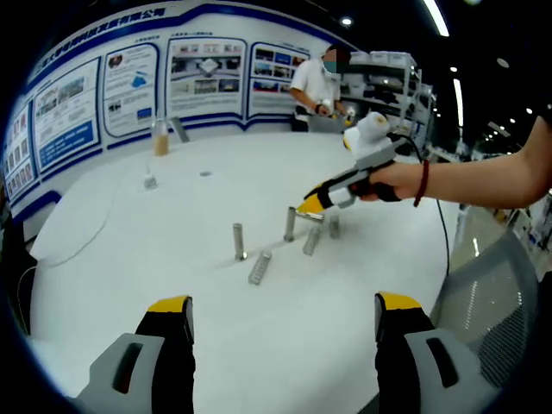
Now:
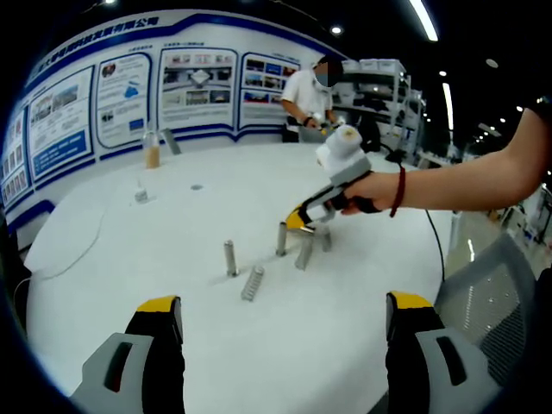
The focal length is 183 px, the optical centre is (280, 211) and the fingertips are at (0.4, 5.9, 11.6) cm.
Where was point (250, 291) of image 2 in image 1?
[257, 275]
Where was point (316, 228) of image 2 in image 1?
[325, 216]
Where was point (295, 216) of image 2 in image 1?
[313, 199]
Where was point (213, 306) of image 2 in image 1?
[220, 290]
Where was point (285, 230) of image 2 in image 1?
[294, 215]
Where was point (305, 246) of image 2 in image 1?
[313, 232]
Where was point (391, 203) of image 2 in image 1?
[414, 192]
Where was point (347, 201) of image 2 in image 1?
[369, 187]
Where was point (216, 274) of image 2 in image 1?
[223, 258]
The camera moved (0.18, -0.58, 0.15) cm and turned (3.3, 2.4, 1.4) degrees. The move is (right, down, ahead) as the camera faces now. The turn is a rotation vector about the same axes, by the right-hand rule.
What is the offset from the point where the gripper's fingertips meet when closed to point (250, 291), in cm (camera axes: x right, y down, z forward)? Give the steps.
Match in image 1: (257, 275)
Lens distortion: small
Without the rotation = (257, 275) rotated by (-3.3, -2.4, -1.4) degrees = (250, 288)
Disparity in y = 288 - 291 = -3 px, too small to triangulate
Depth by eye ~ 21.5 cm
Right of the camera ~ -3.9 cm
Down from the camera ~ 10.2 cm
From the fingertips = (right, down, depth) - fingertips = (-3.9, 10.2, 21.5) - (0.4, 5.9, 11.6) = (-4.3, 4.3, 9.9) cm
Between the fingers? no
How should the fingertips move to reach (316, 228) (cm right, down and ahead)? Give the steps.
Match in image 1: (325, 216)
Lens distortion: small
Without the rotation = (325, 216) rotated by (-3.3, -2.4, -1.4) degrees = (317, 225)
Disparity in y = 225 - 228 = -3 px, too small to triangulate
Depth by eye ~ 34.1 cm
Right of the camera = (x - centre x) * depth / focal length = (316 - 280) * 34.1 / 183 = 6.7 cm
Down from the camera = (y - centre y) * depth / focal length = (228 - 211) * 34.1 / 183 = 3.2 cm
From the fingertips = (right, down, depth) - fingertips = (6.7, 3.2, 34.1) - (0.4, 5.9, 11.6) = (6.3, -2.7, 22.5) cm
Between the fingers? no
